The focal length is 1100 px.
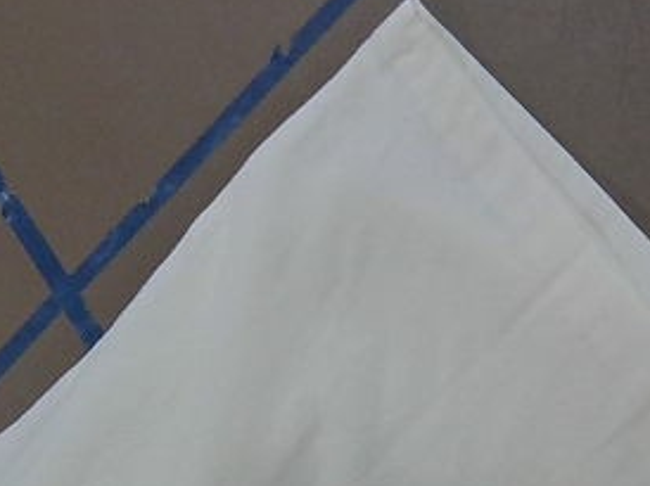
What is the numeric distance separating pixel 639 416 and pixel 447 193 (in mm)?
104

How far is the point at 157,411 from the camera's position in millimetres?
413

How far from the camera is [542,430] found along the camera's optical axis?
336mm

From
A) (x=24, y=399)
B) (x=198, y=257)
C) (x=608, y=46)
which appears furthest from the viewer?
(x=24, y=399)

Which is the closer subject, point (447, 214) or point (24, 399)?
point (447, 214)

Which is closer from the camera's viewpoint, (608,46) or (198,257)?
(608,46)

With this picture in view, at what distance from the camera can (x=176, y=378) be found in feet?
1.357

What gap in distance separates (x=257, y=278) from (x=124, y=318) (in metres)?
0.061

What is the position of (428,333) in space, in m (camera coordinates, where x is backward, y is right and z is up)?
(-0.366, 0.034, -0.030)

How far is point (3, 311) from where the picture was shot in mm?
474

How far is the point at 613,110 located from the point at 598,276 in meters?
0.058

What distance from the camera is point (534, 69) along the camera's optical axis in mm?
379

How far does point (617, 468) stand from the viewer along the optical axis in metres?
0.320

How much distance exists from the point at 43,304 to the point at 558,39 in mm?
232

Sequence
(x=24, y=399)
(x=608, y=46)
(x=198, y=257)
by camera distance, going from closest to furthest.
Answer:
(x=608, y=46)
(x=198, y=257)
(x=24, y=399)

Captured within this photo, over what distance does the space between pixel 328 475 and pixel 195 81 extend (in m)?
0.175

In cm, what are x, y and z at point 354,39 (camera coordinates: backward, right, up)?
(-42.1, 1.2, 7.6)

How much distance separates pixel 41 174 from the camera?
486mm

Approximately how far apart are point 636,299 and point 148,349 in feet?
0.619

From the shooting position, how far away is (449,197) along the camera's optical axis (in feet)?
1.235

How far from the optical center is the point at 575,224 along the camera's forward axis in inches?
13.74

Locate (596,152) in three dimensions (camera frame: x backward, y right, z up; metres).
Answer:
(-0.357, 0.089, 0.030)
